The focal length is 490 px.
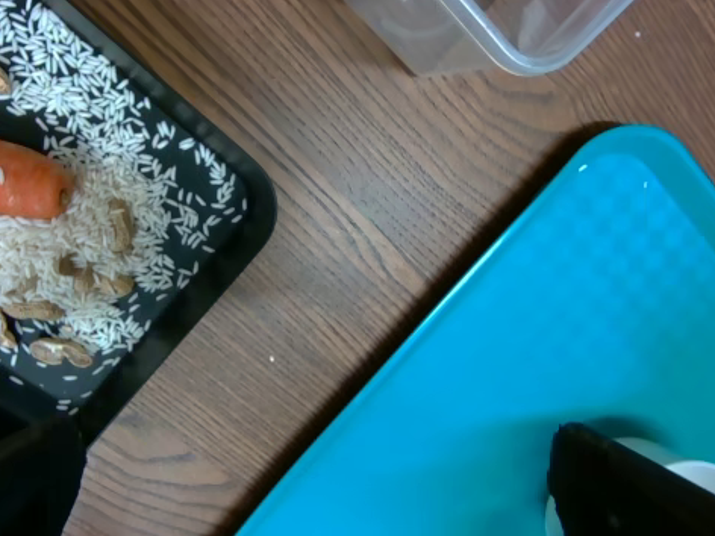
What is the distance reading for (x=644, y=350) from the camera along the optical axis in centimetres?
33.0

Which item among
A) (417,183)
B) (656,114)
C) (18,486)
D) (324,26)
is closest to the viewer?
(18,486)

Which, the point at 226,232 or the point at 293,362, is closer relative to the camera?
the point at 226,232

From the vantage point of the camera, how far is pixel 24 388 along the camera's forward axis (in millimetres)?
234

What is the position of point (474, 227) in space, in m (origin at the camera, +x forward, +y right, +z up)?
(0.282, 0.065, 0.023)

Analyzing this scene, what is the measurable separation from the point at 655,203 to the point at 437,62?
16.7cm

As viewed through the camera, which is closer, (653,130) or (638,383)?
(653,130)

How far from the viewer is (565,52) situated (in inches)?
6.53

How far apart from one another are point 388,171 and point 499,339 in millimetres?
122

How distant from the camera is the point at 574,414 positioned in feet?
1.07

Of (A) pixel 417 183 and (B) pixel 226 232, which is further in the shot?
(A) pixel 417 183

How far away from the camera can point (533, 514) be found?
1.109 feet

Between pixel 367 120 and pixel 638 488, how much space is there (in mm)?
211

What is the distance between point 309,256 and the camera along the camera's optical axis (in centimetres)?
26.0

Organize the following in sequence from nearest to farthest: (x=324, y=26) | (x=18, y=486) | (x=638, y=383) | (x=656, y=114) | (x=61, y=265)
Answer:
(x=18, y=486) < (x=61, y=265) < (x=324, y=26) < (x=656, y=114) < (x=638, y=383)

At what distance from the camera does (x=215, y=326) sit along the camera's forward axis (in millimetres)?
256

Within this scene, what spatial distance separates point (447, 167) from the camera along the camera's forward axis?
0.884 feet

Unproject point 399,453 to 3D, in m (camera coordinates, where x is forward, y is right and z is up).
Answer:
(0.300, 0.025, -0.112)

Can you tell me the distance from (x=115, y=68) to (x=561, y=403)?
316mm

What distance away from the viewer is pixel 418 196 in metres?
0.27

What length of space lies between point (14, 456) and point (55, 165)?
167 mm

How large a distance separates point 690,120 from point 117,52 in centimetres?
31.5

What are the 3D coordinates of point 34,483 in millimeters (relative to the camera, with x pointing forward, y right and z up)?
(76, -53, -35)
